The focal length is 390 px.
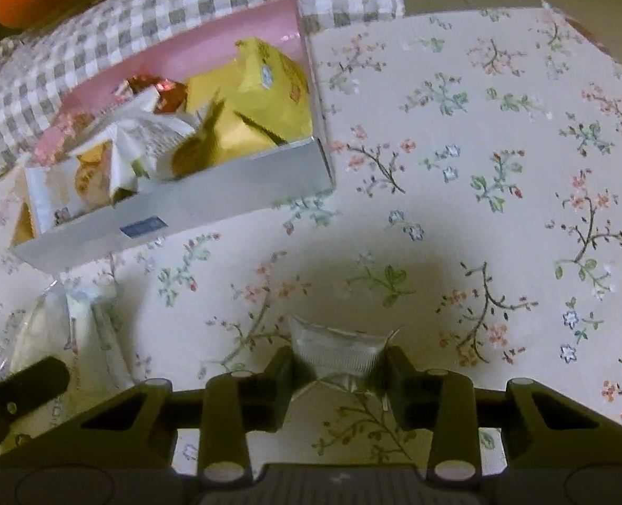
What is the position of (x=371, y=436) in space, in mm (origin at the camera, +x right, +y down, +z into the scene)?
(27, 86, 167)

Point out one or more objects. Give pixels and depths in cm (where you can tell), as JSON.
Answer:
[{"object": "floral cloth", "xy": [526, 162], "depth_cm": 21.4}, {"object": "small clear packet", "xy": [339, 349]}]

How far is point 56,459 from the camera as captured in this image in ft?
0.168

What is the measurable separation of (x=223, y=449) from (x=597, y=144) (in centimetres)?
27.9

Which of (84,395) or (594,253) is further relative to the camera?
(84,395)

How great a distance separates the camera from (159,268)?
241 mm

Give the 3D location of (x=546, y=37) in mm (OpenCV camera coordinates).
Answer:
(208, -198, 267)

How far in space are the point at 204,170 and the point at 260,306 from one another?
8.0 cm

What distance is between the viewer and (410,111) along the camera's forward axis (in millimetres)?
252

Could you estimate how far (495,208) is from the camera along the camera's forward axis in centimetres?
20.5

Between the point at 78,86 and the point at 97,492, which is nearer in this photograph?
the point at 97,492

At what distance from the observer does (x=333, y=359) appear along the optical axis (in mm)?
129

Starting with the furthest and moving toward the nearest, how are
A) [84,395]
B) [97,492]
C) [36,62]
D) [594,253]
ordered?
[36,62] → [84,395] → [594,253] → [97,492]

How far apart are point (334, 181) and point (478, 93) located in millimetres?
129

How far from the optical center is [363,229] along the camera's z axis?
21.9 cm

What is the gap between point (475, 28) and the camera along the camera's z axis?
28.6cm

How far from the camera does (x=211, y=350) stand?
0.206 m

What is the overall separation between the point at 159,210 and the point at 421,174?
6.31 inches
